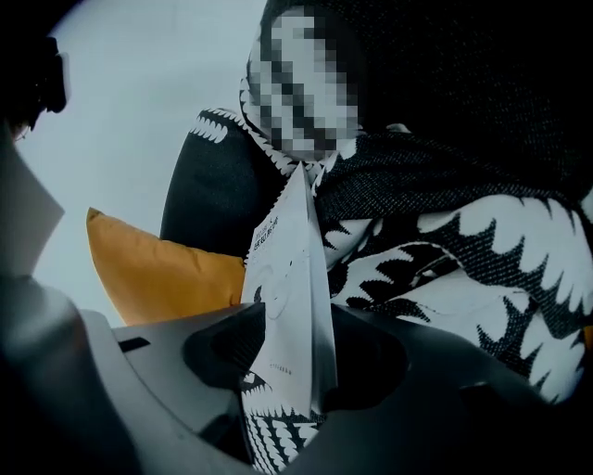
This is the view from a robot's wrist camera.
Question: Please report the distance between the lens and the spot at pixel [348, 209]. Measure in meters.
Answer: About 0.092 meters

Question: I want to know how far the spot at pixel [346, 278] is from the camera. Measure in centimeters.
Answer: About 9.0 centimeters

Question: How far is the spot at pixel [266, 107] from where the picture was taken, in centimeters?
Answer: About 12.8 centimeters

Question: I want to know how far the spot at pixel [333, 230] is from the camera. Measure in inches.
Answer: About 4.1 inches

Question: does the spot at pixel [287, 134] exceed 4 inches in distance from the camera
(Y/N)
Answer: Y

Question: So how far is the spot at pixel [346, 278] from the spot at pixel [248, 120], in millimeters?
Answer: About 248 millimeters

